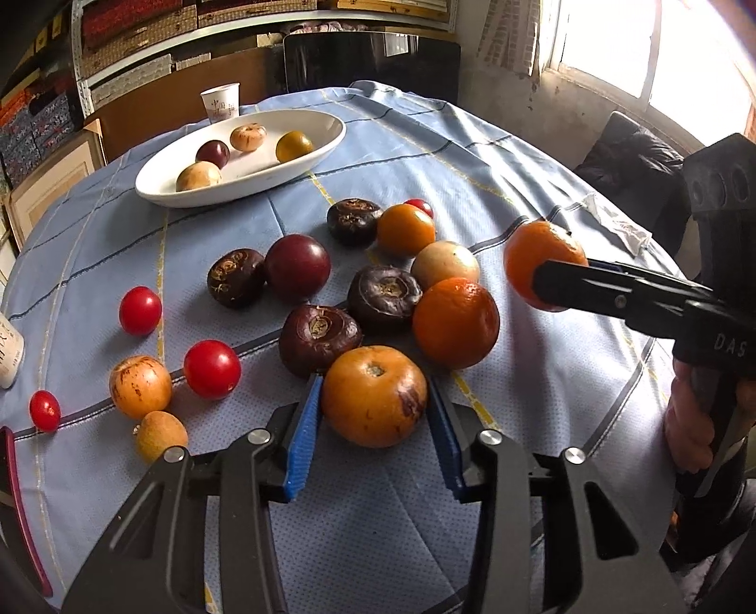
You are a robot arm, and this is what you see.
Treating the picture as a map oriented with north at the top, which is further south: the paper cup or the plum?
the plum

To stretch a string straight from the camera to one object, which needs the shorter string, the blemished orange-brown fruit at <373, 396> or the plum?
the blemished orange-brown fruit

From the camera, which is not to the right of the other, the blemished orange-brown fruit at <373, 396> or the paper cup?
the paper cup

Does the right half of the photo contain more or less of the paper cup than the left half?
less

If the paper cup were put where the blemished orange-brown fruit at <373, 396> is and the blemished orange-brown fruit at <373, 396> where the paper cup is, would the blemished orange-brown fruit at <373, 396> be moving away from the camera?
yes

